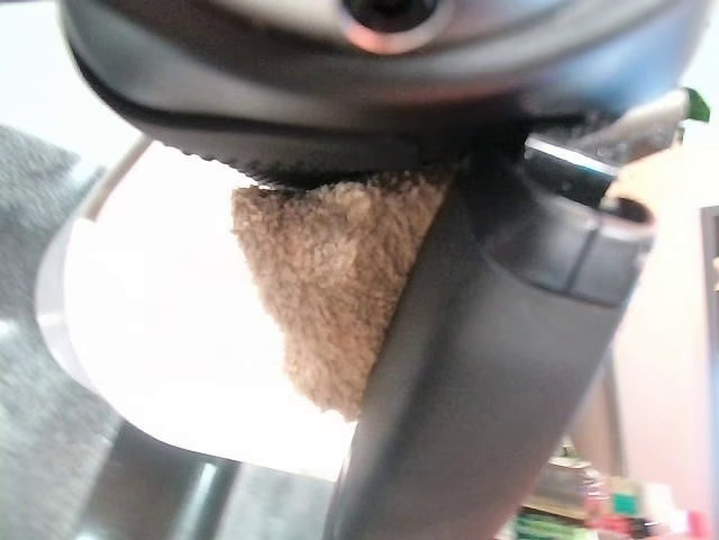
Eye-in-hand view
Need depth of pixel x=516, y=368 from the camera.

6 centimetres

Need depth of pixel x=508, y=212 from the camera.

6 centimetres

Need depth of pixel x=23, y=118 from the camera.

14 centimetres

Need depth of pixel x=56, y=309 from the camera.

14 centimetres

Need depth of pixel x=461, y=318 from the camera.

6 centimetres

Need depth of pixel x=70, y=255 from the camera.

11 centimetres

